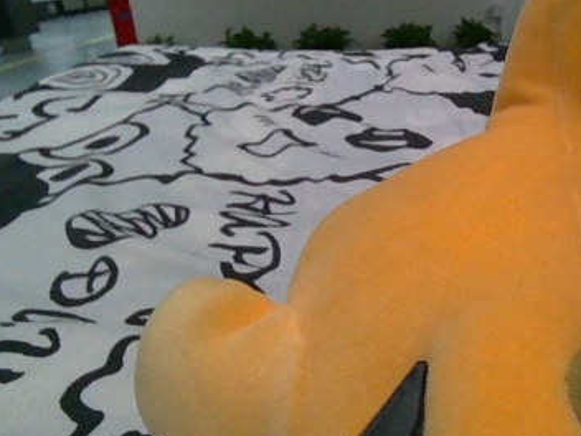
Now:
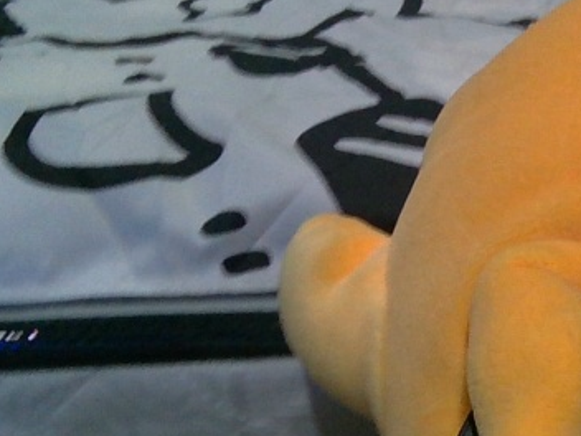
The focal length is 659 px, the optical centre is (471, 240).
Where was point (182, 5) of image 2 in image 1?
[70, 381]
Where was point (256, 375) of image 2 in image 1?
out of view
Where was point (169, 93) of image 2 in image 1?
out of view
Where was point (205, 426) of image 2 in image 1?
out of view
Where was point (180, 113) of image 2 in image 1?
out of view
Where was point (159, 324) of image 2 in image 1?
out of view
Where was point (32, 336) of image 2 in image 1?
out of view
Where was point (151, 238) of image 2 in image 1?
out of view
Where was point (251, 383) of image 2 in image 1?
out of view
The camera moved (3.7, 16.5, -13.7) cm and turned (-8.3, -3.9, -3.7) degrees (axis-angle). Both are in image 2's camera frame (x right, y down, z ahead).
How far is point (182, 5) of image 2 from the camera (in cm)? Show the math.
In image 1: (70, 381)
Lens distortion: small
Corrected for the turn = (70, 381) rotated by (8.3, 3.9, 3.7) degrees = (130, 257)
Parallax in y = 257 - 5 = 252 px
Pixels from centre = 257 - 240 = 17 px
Depth = (focal length * move down - pixels from centre * move ahead) / parallax = (659 * 16.5 - 17 * (-13.7)) / 252 = (10873.5 - (-232.9)) / 252 = 11106.4 / 252 = 44.1 cm
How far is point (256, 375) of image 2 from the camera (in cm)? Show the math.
In image 1: out of view, so can't triangulate
Depth by eye ~ 21.8 cm
